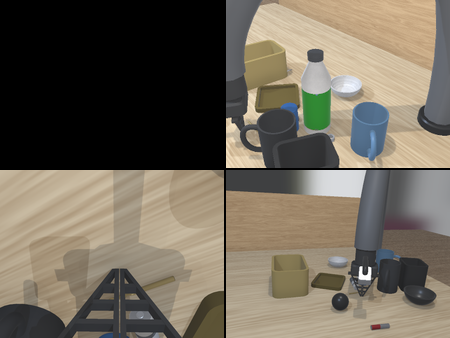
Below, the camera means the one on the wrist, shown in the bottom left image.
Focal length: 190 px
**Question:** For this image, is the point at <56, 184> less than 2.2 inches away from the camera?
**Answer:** No.

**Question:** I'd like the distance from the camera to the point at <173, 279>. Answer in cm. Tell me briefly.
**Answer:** Relative to the camera, the point at <173, 279> sits at a depth of 12.9 centimeters.

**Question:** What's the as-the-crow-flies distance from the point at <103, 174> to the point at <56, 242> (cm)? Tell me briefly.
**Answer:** The point at <56, 242> lies at a distance from the point at <103, 174> of about 5.1 centimeters.

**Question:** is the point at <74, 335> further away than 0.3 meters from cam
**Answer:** No.

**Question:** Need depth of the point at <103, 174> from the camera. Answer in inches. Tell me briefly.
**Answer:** Seen from the camera, the point at <103, 174> lies at a depth of 3.6 inches.

